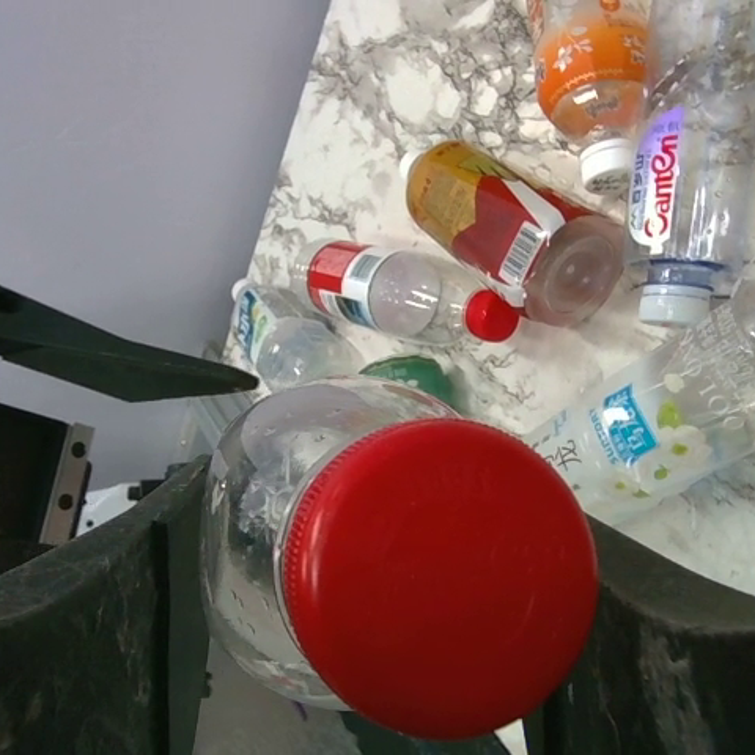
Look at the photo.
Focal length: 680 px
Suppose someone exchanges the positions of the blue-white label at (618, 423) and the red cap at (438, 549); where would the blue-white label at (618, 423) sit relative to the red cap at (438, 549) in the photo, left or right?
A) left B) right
A) left
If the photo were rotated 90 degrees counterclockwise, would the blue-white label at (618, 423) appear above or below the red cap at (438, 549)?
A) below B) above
B) above
